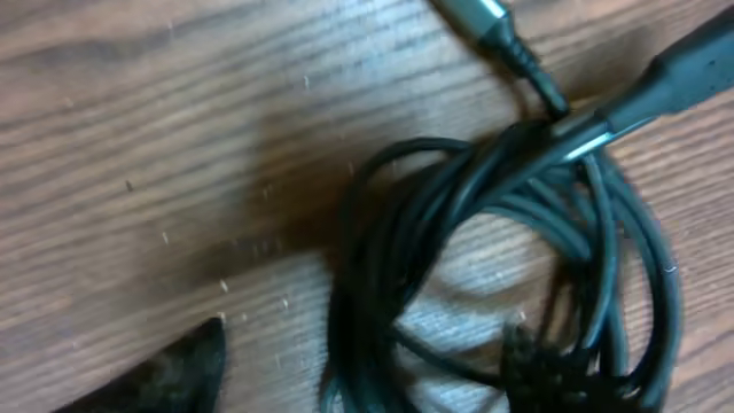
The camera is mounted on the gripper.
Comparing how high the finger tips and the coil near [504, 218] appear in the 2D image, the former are lower.
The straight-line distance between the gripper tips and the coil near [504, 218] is 6 centimetres.
